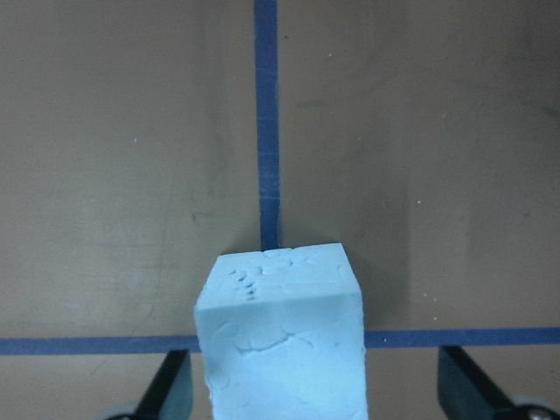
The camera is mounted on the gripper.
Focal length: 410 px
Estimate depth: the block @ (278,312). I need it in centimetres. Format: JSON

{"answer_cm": 14.2}

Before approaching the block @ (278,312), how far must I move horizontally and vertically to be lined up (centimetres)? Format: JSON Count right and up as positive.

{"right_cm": -1.3, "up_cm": 2.4}

